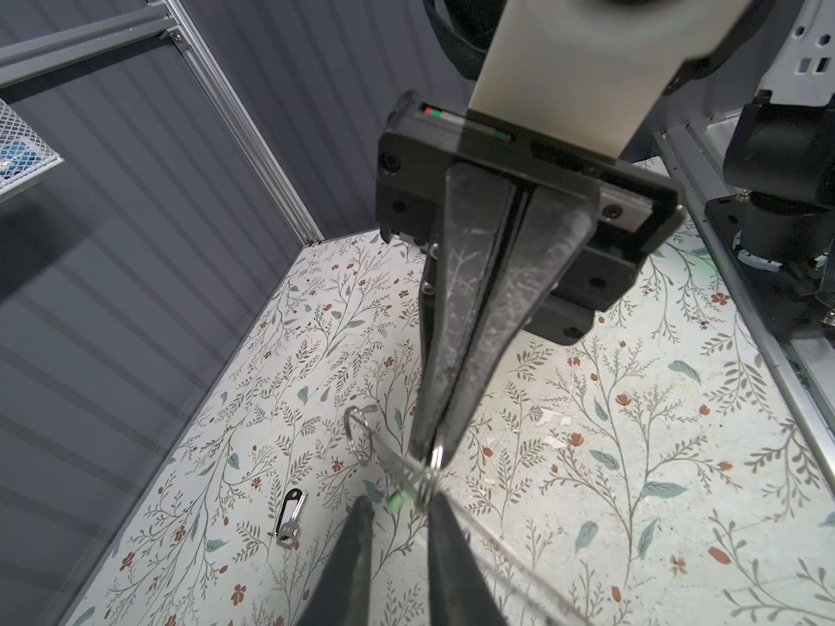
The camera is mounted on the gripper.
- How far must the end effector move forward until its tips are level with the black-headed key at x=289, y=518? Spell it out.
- nineteen centimetres
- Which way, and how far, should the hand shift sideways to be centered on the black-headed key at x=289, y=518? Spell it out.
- left by eleven centimetres
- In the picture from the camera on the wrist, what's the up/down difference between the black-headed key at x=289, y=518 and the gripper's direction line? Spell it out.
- down by twenty-seven centimetres
